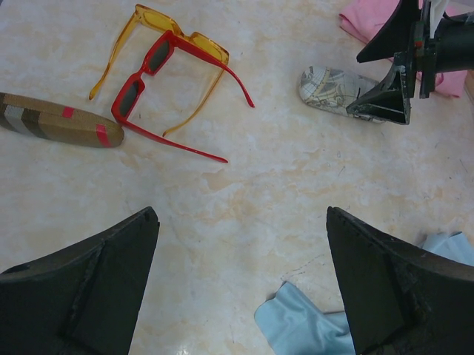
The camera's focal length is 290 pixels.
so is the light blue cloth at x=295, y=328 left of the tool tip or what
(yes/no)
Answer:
no
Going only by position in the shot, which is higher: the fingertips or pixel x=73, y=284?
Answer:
the fingertips
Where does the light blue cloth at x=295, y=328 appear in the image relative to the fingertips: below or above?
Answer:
below
